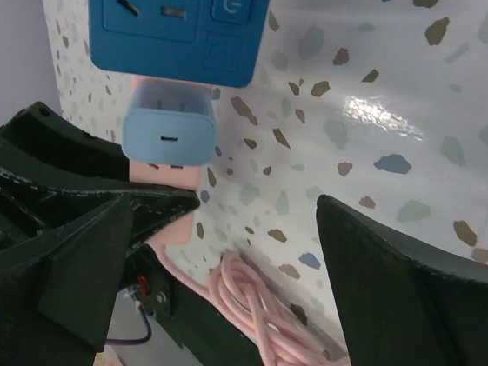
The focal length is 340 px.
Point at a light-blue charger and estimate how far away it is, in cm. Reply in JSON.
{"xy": [169, 122], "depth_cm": 14.8}
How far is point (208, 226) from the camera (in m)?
0.34
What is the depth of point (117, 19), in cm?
10.7
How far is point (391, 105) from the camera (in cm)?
18.0
